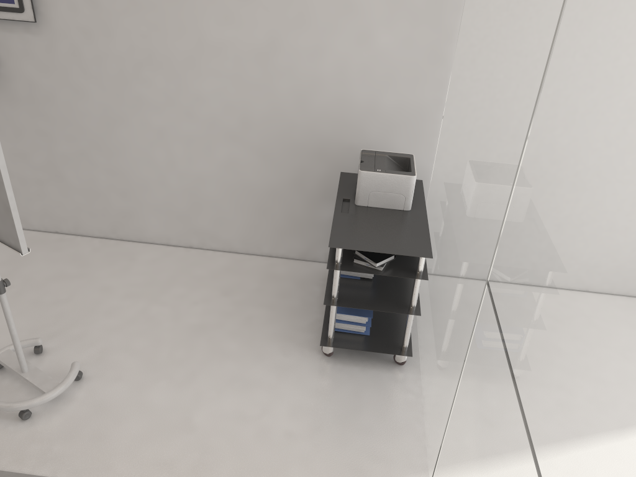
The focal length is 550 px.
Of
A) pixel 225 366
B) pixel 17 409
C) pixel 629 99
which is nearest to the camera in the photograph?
pixel 629 99

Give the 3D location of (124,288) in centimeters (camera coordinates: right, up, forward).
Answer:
(-139, -36, 395)

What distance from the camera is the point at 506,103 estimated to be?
2072 millimetres

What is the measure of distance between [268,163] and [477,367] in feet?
7.79

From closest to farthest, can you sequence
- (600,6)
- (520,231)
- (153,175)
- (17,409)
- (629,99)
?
(629,99)
(600,6)
(520,231)
(17,409)
(153,175)

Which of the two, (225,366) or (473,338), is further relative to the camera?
(225,366)

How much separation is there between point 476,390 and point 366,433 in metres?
1.11

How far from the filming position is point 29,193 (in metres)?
4.33

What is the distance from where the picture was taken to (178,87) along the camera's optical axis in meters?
3.76

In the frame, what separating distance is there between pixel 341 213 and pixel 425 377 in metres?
1.08

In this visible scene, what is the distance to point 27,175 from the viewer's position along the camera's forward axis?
425cm

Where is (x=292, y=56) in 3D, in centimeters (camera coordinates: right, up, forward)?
(-17, 118, 357)

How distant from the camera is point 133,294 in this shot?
390 cm

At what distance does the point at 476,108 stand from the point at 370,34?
1144mm

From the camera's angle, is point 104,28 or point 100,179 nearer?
point 104,28

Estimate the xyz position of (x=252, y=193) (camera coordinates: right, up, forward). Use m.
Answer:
(-0.49, 0.34, 4.13)

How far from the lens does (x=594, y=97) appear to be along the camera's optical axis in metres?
1.29

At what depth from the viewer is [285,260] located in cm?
438

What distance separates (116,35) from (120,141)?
0.75 metres

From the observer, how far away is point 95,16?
11.7ft

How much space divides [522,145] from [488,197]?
0.40m

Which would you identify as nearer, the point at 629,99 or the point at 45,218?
the point at 629,99

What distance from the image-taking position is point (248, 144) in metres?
3.92
